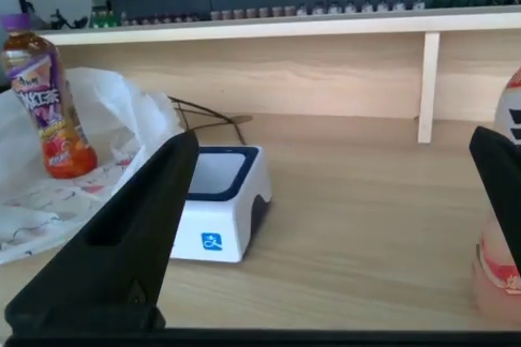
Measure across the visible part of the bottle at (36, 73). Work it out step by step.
Actual span ≈ 21.5 cm
Edges: (11, 13), (79, 174)
Span in the image = sqrt((79 - 11)^2 + (174 - 13)^2) = 175 px
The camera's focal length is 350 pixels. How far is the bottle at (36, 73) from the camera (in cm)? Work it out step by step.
Depth = focal length * actual span / span in the image = 350 * 21.5 / 175 = 43.0 cm
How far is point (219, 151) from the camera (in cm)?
37.6
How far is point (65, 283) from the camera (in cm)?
6.6
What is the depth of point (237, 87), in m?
0.680
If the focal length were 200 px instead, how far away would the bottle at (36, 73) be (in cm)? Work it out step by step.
Depth = focal length * actual span / span in the image = 200 * 21.5 / 175 = 24.6 cm
